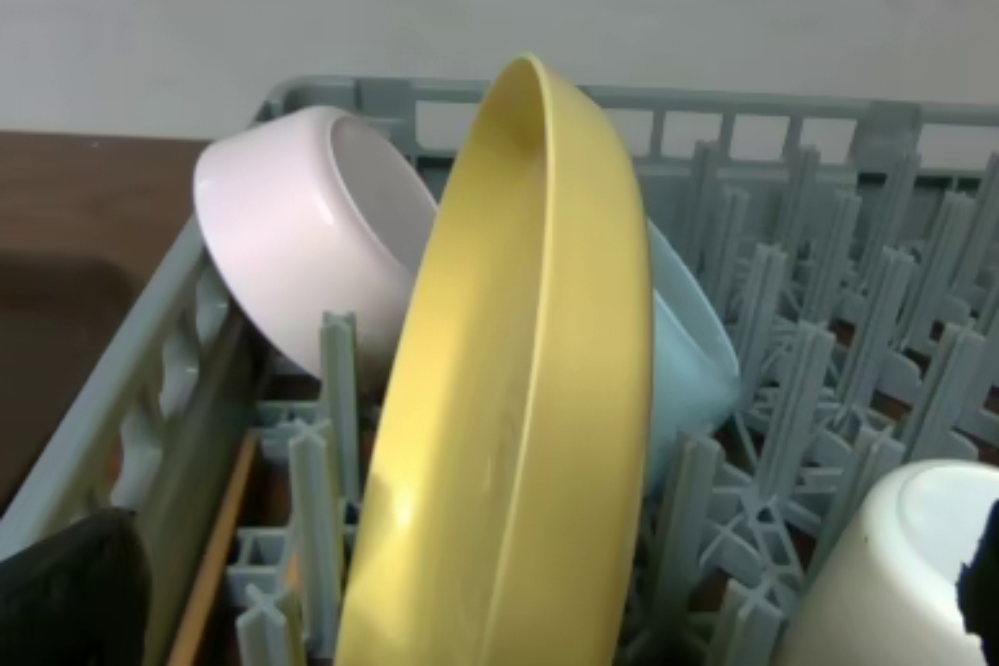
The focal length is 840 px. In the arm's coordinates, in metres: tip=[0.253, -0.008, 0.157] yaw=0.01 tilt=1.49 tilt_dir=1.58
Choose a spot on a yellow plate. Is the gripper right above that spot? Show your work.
Yellow plate: pixel (527, 396)
Going straight down, the gripper lands at: (540, 622)
Gap right in the image ≈ -0.003 m
Gap up in the image ≈ 0.017 m
Image right, in the arm's axes = (cos(yaw), sin(yaw)) = (cos(0.01), sin(0.01)) = (1.000, 0.010)
Image up, in the arm's axes = (-sin(yaw), cos(yaw)) = (-0.010, 1.000)
Move = gap right × image right + gap up × image up = -0.003 × (1.000, 0.010) + 0.017 × (-0.010, 1.000) = (-0.003, 0.017) m
Target = tip + move = (0.253, -0.008) + (-0.003, 0.017) = (0.250, 0.009) m
Length of the move = √((-0.003)² + 0.017²) = 0.017 m
Lined up (within 0.02 m)? 0.017 < 0.02, so yes
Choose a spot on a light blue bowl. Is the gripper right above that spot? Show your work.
Light blue bowl: pixel (698, 383)
Going straight down, the gripper lands at: (540, 622)
Gap right in the image ≈ 0.051 m
Gap up in the image ≈ 0.149 m
Image right, in the arm's axes = (cos(yaw), sin(yaw)) = (cos(0.01), sin(0.01)) = (1.000, 0.010)
Image up, in the arm's axes = (-sin(yaw), cos(yaw)) = (-0.010, 1.000)
Move = gap right × image right + gap up × image up = 0.051 × (1.000, 0.010) + 0.149 × (-0.010, 1.000) = (0.050, 0.150) m
Target = tip + move = (0.253, -0.008) + (0.050, 0.150) = (0.303, 0.142) m
Length of the move = √(0.050² + 0.150²) = 0.158 m
Lined up (within 0.02 m)? 0.158 ≥ 0.02, so no
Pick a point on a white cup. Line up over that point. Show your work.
White cup: pixel (308, 189)
Going straight down, the gripper lands at: (540, 622)
Gap right in the image ≈ -0.083 m
Gap up in the image ≈ 0.207 m
Image right, in the arm's axes = (cos(yaw), sin(yaw)) = (cos(0.01), sin(0.01)) = (1.000, 0.010)
Image up, in the arm's axes = (-sin(yaw), cos(yaw)) = (-0.010, 1.000)
Move = gap right × image right + gap up × image up = -0.083 × (1.000, 0.010) + 0.207 × (-0.010, 1.000) = (-0.085, 0.206) m
Target = tip + move = (0.253, -0.008) + (-0.085, 0.206) = (0.168, 0.198) m
Length of the move = √((-0.085)² + 0.206²) = 0.223 m
Already lined up (within 0.02 m)? 0.223 ≥ 0.02, so no
